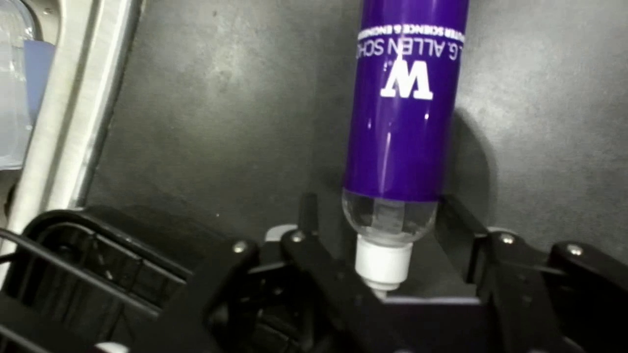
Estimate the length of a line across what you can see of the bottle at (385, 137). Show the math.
Physical size ≈ 4.0 cm
Endpoints: (349, 133), (446, 144)
Apparent size = √((446 − 349)² + (144 − 133)²) = 98 px
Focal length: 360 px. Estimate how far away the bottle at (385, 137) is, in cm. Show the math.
Distance = focal length × physical size ÷ apparent size = 360 × 4.0 ÷ 98 = 14.7 cm
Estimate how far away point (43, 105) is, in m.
0.222
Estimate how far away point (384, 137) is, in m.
0.145
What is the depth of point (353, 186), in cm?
15.6
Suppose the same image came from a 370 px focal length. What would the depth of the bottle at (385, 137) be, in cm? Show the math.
Distance = focal length × physical size ÷ apparent size = 370 × 4.0 ÷ 98 = 15.1 cm
